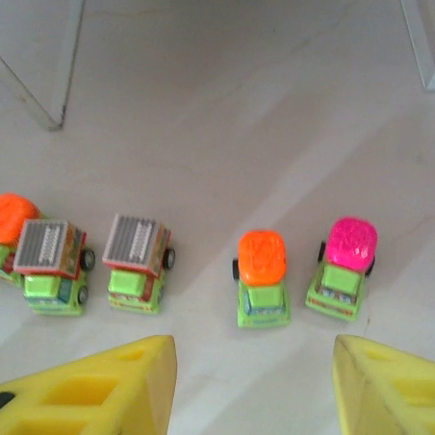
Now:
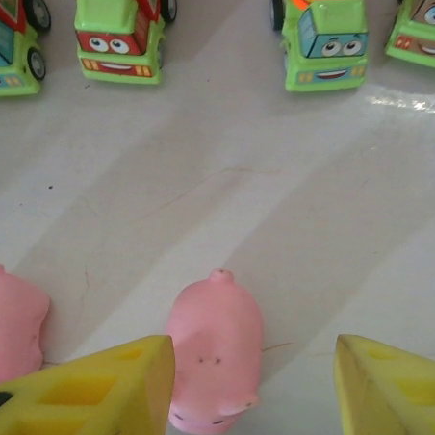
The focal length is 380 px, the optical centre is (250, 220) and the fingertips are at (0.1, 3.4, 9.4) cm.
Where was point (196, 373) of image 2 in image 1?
out of view
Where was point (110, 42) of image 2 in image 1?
[128, 297]
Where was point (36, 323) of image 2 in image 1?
out of view
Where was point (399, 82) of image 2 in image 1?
[314, 321]
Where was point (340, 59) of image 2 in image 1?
[268, 315]
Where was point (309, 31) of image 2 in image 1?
[247, 303]
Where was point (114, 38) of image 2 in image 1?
[130, 296]
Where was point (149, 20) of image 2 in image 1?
[153, 280]
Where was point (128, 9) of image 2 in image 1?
[140, 282]
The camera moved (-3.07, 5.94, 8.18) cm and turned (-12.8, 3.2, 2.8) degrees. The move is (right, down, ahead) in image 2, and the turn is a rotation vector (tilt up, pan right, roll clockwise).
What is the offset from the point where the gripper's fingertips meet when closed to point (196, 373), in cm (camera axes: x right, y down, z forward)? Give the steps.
In image 1: out of view, so can't triangulate
Estimated depth ~ 10.4 cm
Right of the camera = (x - centre x) * depth / focal length = (196 - 250) * 10.4 / 380 = -1.5 cm
Down from the camera = (y - centre y) * depth / focal length = (373 - 220) * 10.4 / 380 = 4.2 cm
Offset = (right, down, depth) - fingertips = (-1.5, 4.2, 10.4) - (0.1, 3.4, 9.4) = (-1.6, 0.8, 1.0) cm
Between the fingers? maybe
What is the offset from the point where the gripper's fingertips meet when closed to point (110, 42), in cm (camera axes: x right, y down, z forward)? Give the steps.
In image 1: (128, 297)
Lens distortion: small
With the camera's turn undone = (128, 297) rotated by (12.8, -3.2, -2.8) degrees = (109, 218)
Parallax in y = 218 - 42 = 176 px
Pixels from centre = 218 - 220 = -2 px
Depth = (focal length * move down - pixels from centre * move ahead) / parallax = (380 * 5.94 - (-2) * 8.18) / 176 = (2257.2 - (-16.36)) / 176 = 2273.56 / 176 = 12.9 cm
Right of the camera = (x - centre x) * depth / focal length = (110 - 250) * 12.9 / 380 = -4.8 cm
Down from the camera = (y - centre y) * depth / focal length = (42 - 220) * 12.9 / 380 = -6.0 cm
Offset = (right, down, depth) - fingertips = (-4.8, -6.0, 12.9) - (0.1, 3.4, 9.4) = (-4.9, -9.4, 3.5) cm
Between the fingers? no
